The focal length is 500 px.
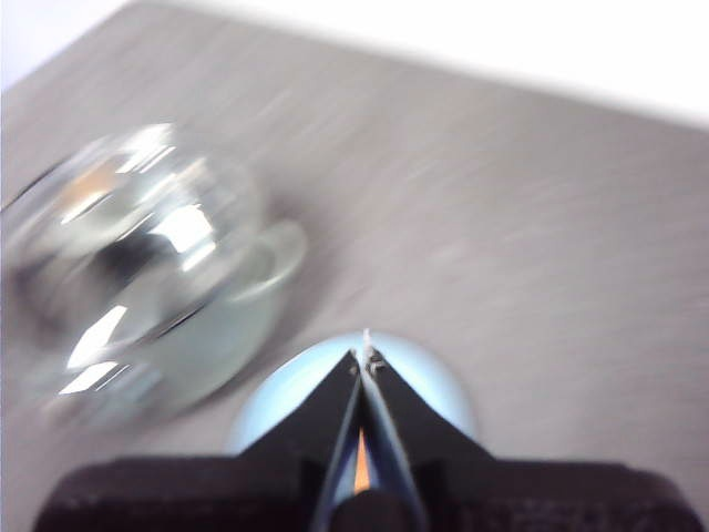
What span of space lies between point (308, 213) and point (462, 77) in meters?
0.334

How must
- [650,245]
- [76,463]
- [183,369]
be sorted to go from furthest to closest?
[650,245] > [76,463] > [183,369]

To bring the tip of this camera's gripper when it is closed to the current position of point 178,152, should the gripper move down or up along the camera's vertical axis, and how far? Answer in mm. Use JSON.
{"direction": "up", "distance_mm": 135}

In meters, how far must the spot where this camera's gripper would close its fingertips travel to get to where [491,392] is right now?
0.375

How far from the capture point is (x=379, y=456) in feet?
0.324

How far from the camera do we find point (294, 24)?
2.834 feet

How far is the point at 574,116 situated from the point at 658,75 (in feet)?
0.361

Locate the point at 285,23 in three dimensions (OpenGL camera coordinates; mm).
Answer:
(-135, 417, -868)

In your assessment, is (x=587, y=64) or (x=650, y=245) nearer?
(x=650, y=245)

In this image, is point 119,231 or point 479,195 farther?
point 479,195

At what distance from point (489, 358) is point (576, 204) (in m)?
0.235

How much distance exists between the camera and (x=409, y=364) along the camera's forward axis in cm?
47.6

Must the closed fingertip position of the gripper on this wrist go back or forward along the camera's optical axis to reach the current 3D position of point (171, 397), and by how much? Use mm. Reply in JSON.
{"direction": "forward", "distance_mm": 287}

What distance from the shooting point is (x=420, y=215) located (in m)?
0.607

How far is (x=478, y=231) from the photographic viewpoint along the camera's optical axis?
588mm

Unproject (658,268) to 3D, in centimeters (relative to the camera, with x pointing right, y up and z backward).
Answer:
(31.8, -0.5, -54.1)

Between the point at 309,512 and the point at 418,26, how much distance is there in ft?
2.681

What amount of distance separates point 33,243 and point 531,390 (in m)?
0.477

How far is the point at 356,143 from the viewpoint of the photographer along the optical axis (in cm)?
68.9

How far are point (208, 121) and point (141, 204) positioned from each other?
274mm

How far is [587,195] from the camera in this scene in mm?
607

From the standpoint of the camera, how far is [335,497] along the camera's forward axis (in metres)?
0.085

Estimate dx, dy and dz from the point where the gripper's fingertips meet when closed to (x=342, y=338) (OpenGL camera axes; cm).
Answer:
(-2.1, -5.1, -38.4)

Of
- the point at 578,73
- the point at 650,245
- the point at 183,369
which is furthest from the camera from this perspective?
the point at 578,73

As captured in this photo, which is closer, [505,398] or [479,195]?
[505,398]

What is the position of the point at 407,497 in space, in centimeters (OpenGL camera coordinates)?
(0.7, -3.6, -7.7)

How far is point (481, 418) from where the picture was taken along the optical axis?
463 mm
